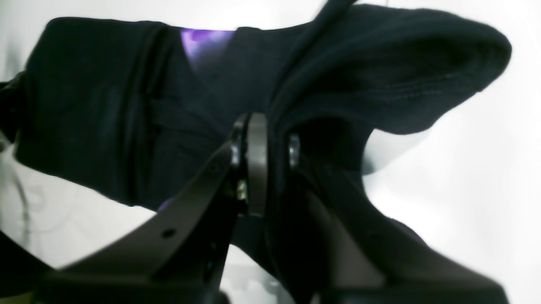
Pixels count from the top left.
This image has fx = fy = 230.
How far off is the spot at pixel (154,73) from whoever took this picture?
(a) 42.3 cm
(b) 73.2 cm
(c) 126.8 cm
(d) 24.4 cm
d
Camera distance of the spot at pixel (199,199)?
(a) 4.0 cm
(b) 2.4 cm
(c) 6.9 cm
c
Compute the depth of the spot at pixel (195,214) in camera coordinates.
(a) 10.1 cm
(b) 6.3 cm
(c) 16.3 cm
b
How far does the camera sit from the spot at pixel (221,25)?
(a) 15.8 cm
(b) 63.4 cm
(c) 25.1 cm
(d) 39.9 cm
c
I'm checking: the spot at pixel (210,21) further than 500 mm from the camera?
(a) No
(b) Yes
a
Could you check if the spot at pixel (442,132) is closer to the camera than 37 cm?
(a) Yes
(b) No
a
